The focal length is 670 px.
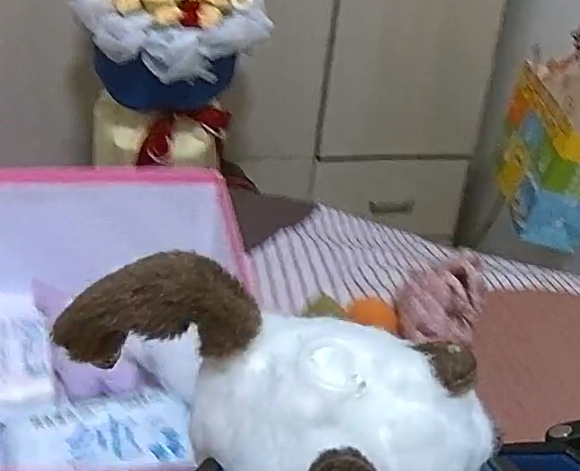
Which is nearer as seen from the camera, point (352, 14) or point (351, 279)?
point (351, 279)

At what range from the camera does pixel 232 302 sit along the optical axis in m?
0.15

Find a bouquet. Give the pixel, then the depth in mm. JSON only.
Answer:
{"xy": [169, 22], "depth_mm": 803}

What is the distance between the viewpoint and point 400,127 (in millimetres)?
1286

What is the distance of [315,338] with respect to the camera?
0.14 meters

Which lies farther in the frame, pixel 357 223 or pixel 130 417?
pixel 357 223

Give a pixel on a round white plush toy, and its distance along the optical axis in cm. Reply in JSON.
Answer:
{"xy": [345, 462], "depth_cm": 12.1}

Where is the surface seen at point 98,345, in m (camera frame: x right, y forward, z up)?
(-0.046, 0.153, -0.025)

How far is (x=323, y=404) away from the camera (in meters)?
0.13

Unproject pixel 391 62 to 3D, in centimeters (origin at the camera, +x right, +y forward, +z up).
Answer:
(18.3, 121.4, 32.5)

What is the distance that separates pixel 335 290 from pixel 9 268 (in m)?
0.27

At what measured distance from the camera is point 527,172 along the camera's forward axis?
99.2 cm

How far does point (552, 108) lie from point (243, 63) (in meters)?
0.52

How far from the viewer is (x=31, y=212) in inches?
18.62

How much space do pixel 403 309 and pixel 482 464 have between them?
351 mm

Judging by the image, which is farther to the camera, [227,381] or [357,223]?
[357,223]

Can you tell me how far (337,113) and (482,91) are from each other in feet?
1.02

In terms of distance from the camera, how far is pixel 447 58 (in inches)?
48.92

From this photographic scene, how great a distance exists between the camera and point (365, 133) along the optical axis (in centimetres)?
127.4
